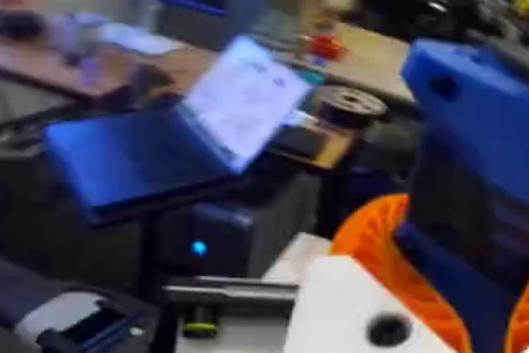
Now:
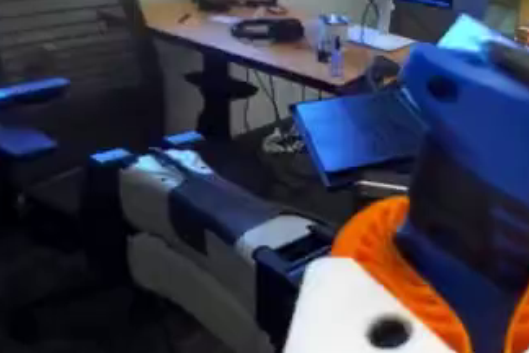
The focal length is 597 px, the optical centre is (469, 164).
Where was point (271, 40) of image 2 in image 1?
[1, 36]
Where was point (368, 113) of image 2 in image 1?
[138, 136]
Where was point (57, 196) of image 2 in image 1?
out of view
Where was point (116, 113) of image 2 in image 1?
out of view
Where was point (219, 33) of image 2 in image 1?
out of view
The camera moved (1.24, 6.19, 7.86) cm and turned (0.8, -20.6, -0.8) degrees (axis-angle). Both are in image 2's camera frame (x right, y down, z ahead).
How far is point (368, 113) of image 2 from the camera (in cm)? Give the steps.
In image 1: (138, 136)
Lens distortion: small
Corrected for the turn = (138, 136) rotated by (-0.8, 20.6, 0.8) degrees = (381, 145)
Shift in y = 145 - 113 = 32 px
Pixels from centre = 145 - 164 = -19 px
Depth = (focal length * move down - pixels from centre * move ahead) / shift = (597 * 6.19 - (-19) * 7.86) / 32 = (3695.43 - (-149.34)) / 32 = 3844.77 / 32 = 120.1 cm
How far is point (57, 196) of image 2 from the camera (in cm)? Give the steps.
In image 1: out of view, so can't triangulate
Estimated depth ≈ 152.3 cm
